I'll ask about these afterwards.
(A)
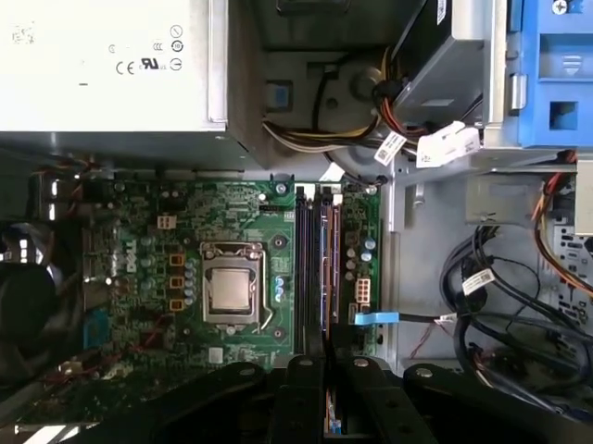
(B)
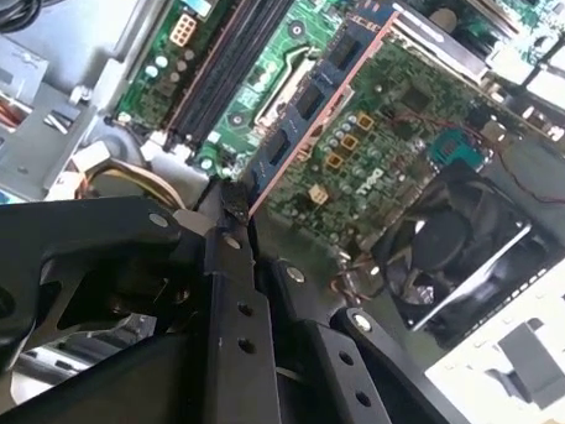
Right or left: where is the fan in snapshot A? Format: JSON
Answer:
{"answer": "left"}
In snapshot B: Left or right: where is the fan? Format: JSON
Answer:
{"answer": "right"}
